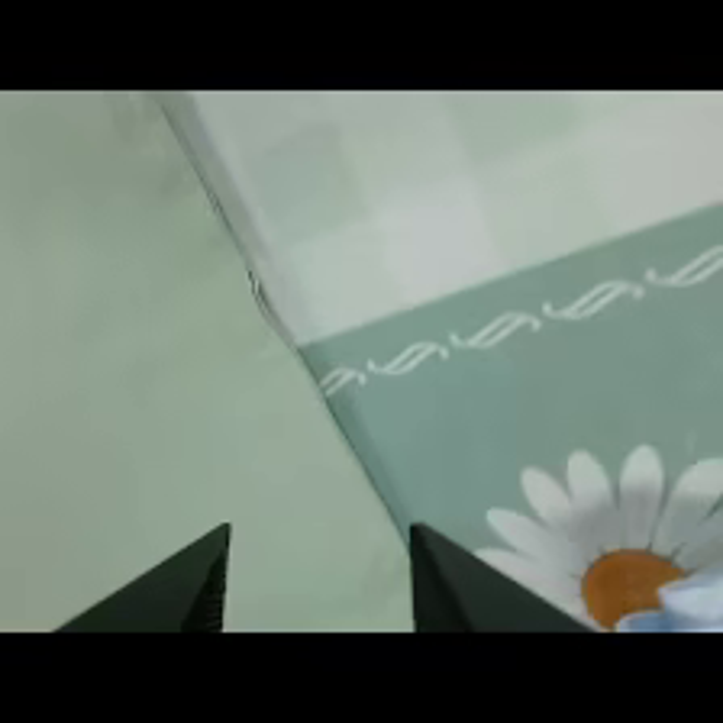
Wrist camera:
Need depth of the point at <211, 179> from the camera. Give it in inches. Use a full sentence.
The depth of the point at <211, 179> is 12.4 inches.
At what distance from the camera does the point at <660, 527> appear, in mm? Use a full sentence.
The point at <660, 527> is at a depth of 286 millimeters.
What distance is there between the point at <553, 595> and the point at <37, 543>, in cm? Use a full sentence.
As the crow flies, the point at <553, 595> to the point at <37, 543> is 27.2 centimeters.
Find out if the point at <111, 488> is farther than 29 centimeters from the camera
Yes.
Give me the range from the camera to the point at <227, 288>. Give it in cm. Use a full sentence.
From the lens, the point at <227, 288> is about 32.7 centimeters away.
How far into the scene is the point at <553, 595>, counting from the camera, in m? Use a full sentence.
The distance from the camera to the point at <553, 595> is 0.309 meters.
